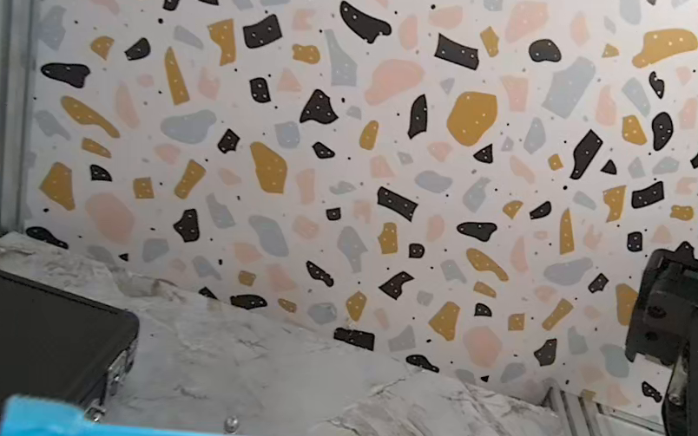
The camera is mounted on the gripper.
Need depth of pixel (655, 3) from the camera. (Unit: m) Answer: Depth: 0.625m.
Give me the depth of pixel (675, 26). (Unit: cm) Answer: It's 62.8cm away.
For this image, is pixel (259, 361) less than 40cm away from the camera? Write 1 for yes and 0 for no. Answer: 0
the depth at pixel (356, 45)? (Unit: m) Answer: Looks like 0.689m.
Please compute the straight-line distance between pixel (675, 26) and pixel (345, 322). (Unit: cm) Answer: Around 52.9cm, point to point.
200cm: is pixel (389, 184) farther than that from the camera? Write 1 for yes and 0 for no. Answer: 0
